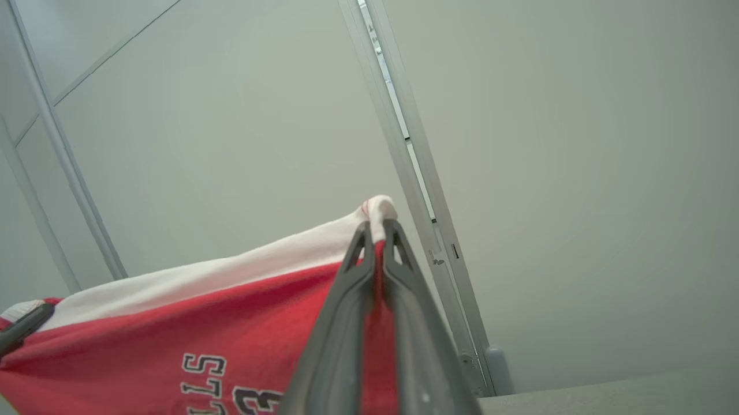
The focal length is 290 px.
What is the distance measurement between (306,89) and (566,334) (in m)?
0.773

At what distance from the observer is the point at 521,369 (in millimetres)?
632

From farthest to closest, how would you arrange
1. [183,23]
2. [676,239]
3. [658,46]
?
[183,23], [676,239], [658,46]

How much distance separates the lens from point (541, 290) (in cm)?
58.7

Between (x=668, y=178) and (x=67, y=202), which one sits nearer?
(x=668, y=178)

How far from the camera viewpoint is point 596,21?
1.539 feet

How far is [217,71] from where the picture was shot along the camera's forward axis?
0.693 metres

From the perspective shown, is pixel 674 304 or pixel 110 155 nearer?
pixel 674 304

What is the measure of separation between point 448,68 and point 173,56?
2.268 ft

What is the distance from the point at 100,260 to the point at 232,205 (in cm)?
58.0

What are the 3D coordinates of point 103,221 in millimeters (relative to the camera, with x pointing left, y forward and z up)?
(872, 910, -50)

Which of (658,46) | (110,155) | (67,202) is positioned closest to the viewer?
(658,46)

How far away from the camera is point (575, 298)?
57.1cm

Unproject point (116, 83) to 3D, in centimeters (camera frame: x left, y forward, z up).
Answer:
(71.9, 78.4, 35.0)

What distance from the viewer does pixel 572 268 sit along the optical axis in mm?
562

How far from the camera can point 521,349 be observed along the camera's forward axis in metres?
0.623

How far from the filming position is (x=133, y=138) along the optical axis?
805 mm

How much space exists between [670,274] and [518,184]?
326mm

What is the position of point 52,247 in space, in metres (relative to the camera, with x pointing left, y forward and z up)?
(1.100, 0.940, -0.143)

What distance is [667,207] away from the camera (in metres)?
0.496

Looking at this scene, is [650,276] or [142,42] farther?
[142,42]

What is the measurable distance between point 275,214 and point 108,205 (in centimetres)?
61.7

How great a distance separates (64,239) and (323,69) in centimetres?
108.9
